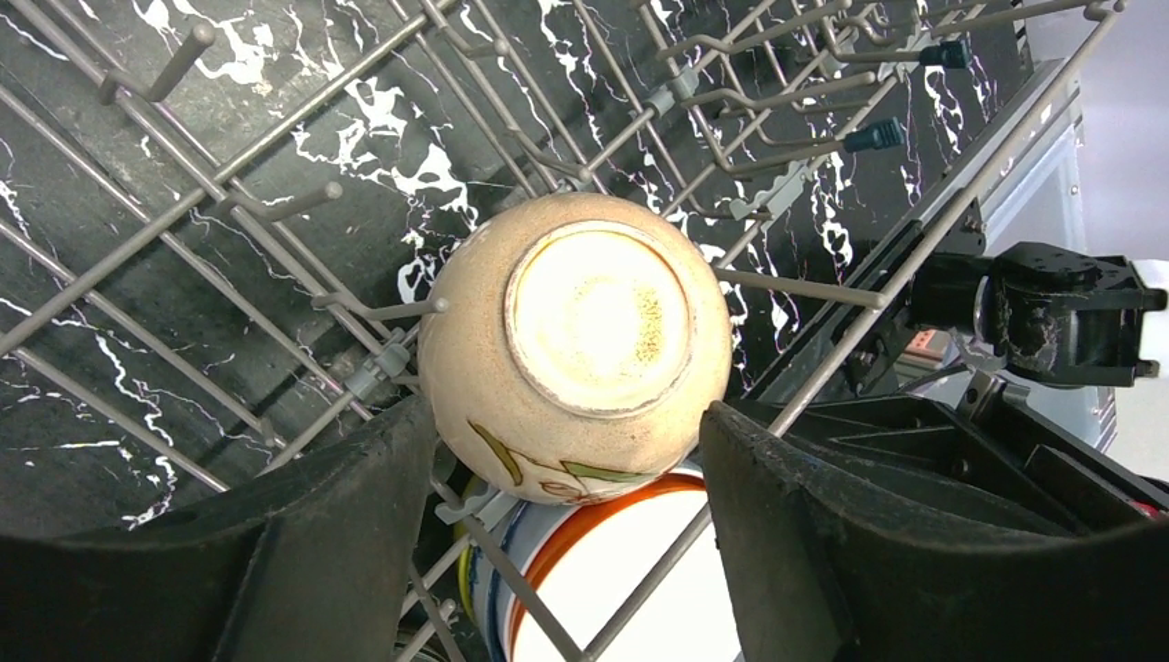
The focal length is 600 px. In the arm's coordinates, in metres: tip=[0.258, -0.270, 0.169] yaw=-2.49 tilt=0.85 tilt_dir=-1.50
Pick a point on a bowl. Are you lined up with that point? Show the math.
Bowl: pixel (574, 350)
Where the gripper would land, going straight down: (512, 380)
Offset right in the image ≈ 0.015 m
Offset up in the image ≈ 0.008 m
Image right, in the arm's axes = (cos(yaw), sin(yaw)) = (cos(-2.49), sin(-2.49)) = (-0.795, -0.606)
Image up, in the arm's axes = (-sin(yaw), cos(yaw)) = (0.606, -0.795)
Move = offset right * image right + offset up * image up = 0.015 * (-0.795, -0.606) + 0.008 * (0.606, -0.795) = (-0.007, -0.015) m
Target = tip + move = (0.258, -0.270) + (-0.007, -0.015) = (0.251, -0.285) m
Length of the move = sqrt((-0.007)^2 + (-0.015)^2) = 0.017 m
Lined up (within 0.02 m)? 0.017 < 0.02, so yes
